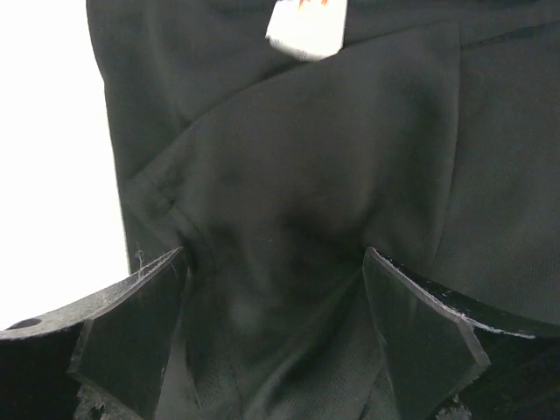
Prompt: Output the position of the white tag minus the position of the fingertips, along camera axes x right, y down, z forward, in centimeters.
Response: (1.4, -9.8, -0.4)

